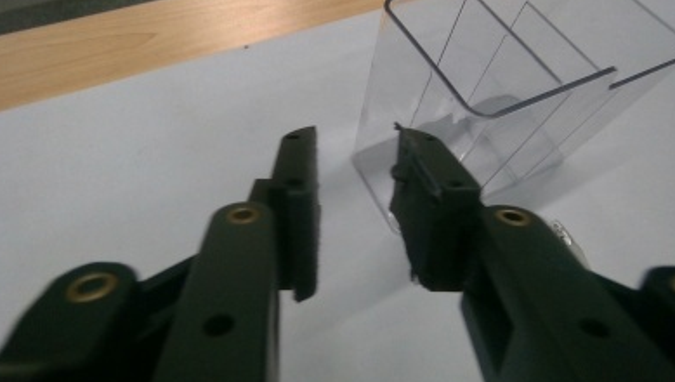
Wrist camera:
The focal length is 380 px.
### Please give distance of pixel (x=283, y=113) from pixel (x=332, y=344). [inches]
5.4

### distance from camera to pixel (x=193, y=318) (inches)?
2.2

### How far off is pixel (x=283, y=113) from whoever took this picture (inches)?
9.2

